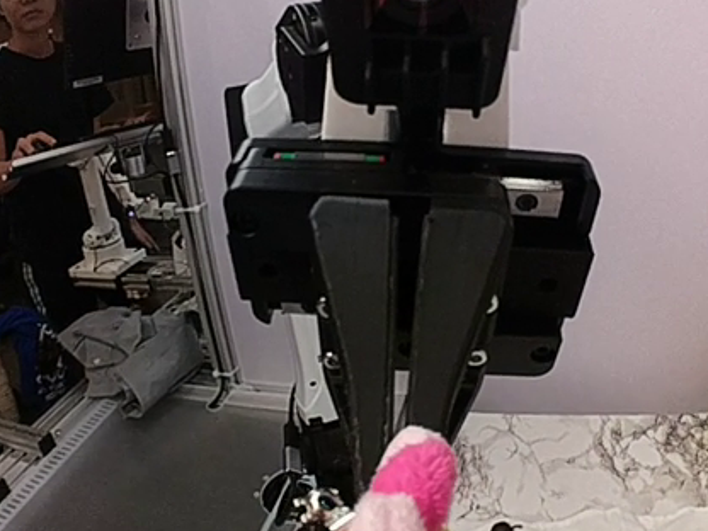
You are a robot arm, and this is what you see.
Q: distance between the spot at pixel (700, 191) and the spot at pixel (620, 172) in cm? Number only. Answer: 10.5
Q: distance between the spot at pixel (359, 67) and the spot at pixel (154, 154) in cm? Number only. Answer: 91.4
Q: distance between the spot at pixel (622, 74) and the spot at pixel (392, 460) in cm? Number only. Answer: 62.7
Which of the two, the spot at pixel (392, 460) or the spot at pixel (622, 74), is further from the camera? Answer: spot at pixel (622, 74)
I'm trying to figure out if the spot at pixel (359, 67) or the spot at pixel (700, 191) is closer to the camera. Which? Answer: spot at pixel (359, 67)
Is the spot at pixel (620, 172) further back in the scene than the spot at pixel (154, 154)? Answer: no
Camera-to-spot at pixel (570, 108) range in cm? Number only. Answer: 61.2
